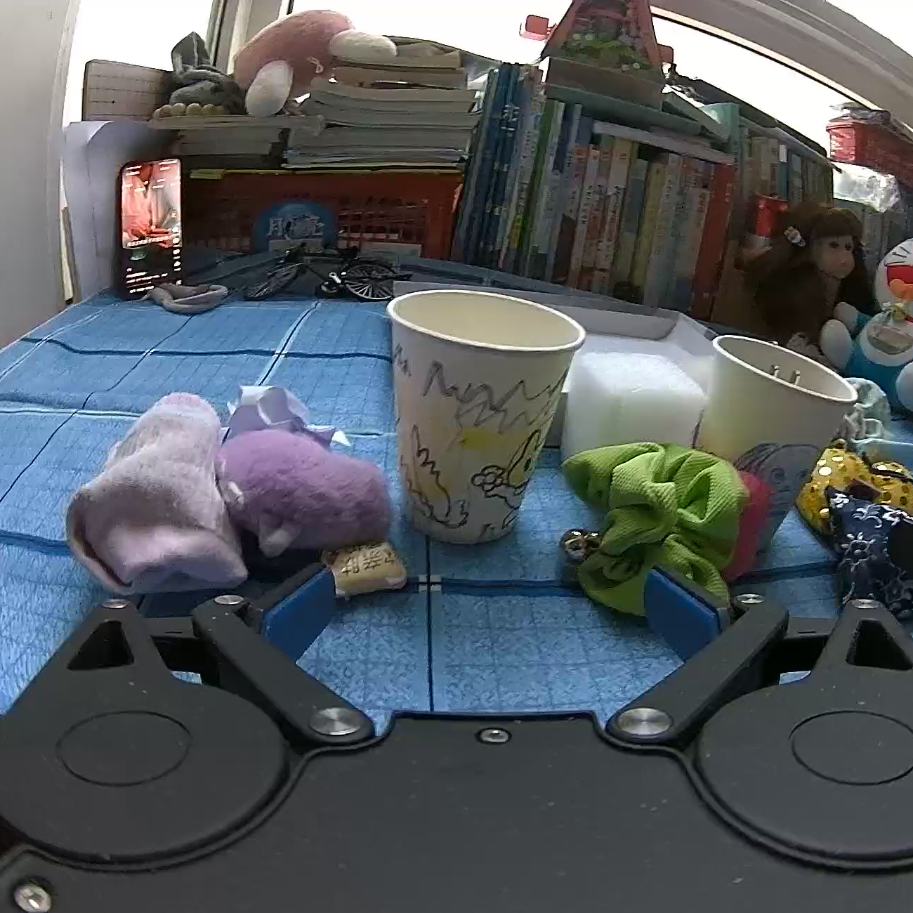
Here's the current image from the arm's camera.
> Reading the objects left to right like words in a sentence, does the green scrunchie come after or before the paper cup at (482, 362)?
after
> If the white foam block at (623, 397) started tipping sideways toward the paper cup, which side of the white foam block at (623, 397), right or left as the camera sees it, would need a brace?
left
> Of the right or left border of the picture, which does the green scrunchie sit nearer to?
right
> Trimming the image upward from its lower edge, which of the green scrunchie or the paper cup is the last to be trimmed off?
the paper cup
